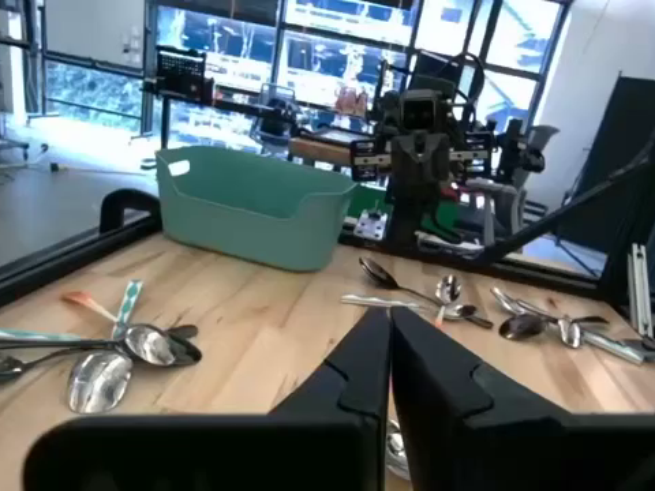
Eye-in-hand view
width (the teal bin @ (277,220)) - 26 cm
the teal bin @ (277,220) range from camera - 59 cm
